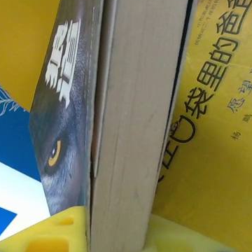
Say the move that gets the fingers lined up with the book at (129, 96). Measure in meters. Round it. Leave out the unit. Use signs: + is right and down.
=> 0.00, -0.05
